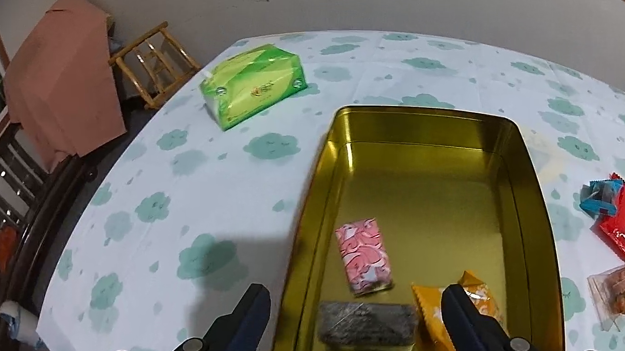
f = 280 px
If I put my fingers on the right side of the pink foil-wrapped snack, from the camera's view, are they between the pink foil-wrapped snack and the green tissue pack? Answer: no
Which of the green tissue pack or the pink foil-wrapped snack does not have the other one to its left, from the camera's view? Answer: the green tissue pack
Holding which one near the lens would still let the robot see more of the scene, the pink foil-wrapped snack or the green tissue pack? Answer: the pink foil-wrapped snack
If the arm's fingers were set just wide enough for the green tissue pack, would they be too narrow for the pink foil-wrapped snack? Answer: no
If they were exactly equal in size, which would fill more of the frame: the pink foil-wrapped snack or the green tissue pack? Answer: the pink foil-wrapped snack
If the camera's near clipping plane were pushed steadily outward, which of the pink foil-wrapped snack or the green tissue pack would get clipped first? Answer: the pink foil-wrapped snack
